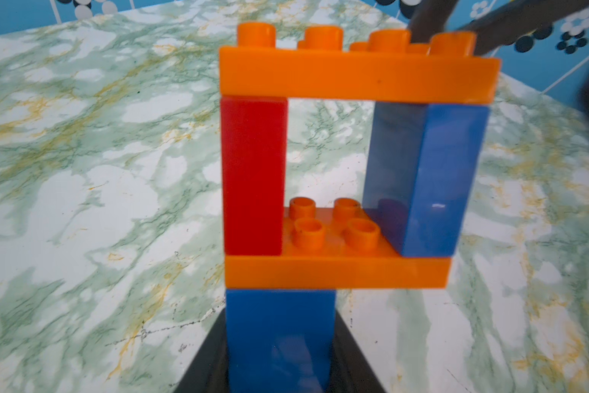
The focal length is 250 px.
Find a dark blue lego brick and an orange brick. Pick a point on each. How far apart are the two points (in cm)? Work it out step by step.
Dark blue lego brick: at (278, 322), depth: about 7.4 cm
Orange brick: at (336, 252), depth: about 7.0 cm
Offset across the image: about 2.6 cm
Depth offset = 7.4 - 7.0 = 0.4 cm
Straight-line distance = sqrt(offset across the image^2 + depth offset^2) = sqrt(2.6^2 + 0.4^2) = 2.6 cm
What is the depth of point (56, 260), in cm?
19.6
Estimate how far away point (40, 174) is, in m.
0.24
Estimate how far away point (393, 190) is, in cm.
7.4
